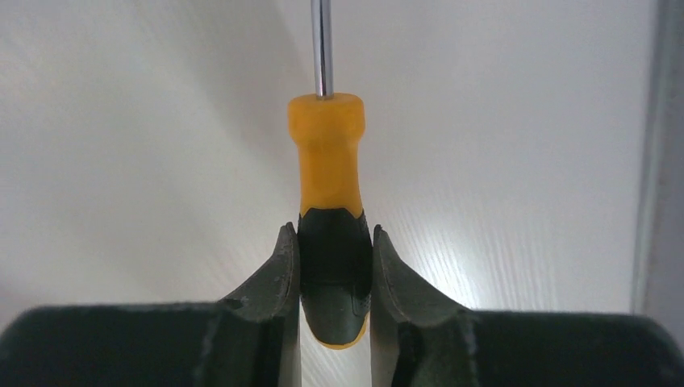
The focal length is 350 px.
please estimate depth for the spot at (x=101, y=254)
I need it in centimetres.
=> Roughly 20.6 cm.
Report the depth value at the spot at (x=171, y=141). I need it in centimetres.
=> It's about 17.6 cm away.
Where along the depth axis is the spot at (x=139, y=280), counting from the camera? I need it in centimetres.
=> About 22.0 cm.
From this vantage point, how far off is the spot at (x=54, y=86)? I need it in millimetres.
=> 156 mm from the camera.
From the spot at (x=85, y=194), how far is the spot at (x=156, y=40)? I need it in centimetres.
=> ~9.4 cm
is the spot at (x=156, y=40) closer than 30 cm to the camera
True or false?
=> true
